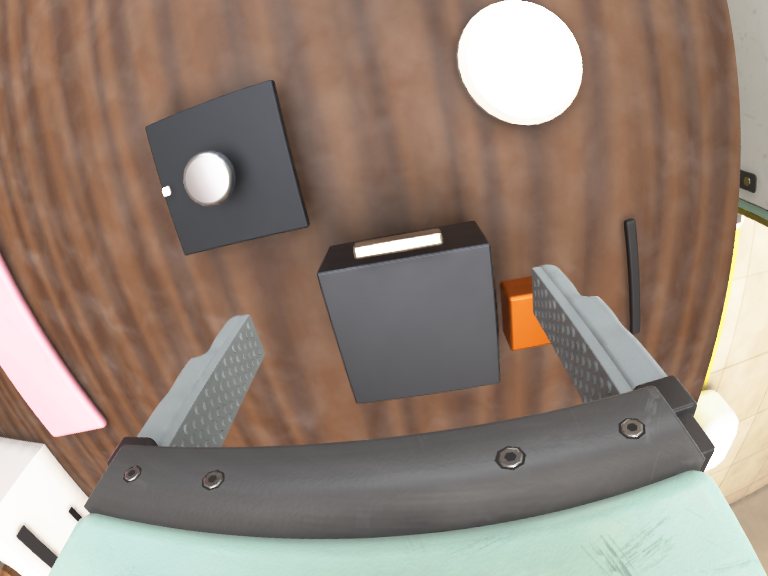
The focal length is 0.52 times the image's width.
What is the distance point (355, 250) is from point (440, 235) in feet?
0.171

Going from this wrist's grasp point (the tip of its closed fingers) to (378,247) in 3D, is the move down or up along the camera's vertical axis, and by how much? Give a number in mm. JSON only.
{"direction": "up", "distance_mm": 34}

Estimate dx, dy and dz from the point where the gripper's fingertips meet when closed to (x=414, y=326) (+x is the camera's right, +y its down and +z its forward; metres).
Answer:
(0.020, 0.018, 0.132)

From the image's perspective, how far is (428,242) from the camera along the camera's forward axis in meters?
0.237

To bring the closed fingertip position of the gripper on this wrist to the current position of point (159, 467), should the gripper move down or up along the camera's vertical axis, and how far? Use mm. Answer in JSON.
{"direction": "down", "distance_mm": 25}

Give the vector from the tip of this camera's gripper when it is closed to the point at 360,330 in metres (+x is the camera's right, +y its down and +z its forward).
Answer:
(-0.019, 0.021, 0.135)

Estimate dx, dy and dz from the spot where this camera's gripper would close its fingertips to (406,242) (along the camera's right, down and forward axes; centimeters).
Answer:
(1.1, -3.7, 8.5)

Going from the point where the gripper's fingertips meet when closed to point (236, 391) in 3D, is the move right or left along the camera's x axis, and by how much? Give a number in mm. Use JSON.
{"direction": "left", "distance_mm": 55}

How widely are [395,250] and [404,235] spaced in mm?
12

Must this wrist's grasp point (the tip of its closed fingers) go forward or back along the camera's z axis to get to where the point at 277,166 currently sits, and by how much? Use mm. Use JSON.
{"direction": "forward", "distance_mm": 134}

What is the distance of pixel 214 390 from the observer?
0.384 feet

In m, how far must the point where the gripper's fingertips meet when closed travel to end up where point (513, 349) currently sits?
0.159

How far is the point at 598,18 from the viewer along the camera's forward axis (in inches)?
9.63

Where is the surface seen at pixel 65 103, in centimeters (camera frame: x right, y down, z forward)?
(-32.3, -18.7, 28.2)

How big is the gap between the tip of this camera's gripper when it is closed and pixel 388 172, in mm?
192

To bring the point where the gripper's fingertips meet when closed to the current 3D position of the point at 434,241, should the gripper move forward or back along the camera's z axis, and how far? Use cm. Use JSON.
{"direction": "forward", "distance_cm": 8.4}

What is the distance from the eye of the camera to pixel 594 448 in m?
0.051

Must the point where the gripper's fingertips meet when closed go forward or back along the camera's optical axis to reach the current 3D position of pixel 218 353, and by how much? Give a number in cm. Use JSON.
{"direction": "back", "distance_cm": 2.3}

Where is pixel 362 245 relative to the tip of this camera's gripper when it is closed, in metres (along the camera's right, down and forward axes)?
(-0.015, -0.036, 0.089)
